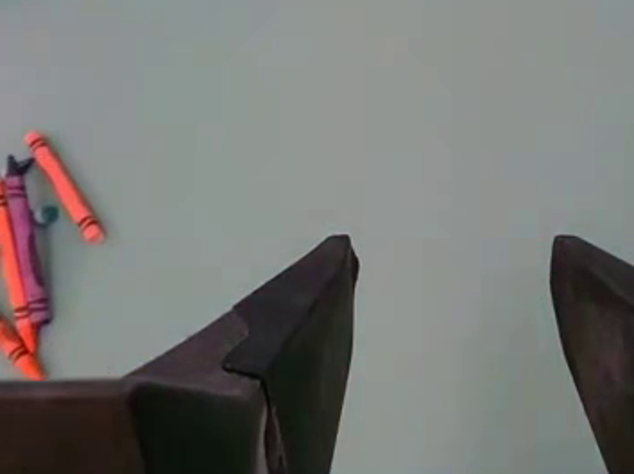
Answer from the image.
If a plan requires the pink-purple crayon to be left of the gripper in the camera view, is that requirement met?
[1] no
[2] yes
2

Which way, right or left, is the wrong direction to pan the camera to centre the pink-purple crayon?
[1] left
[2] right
2

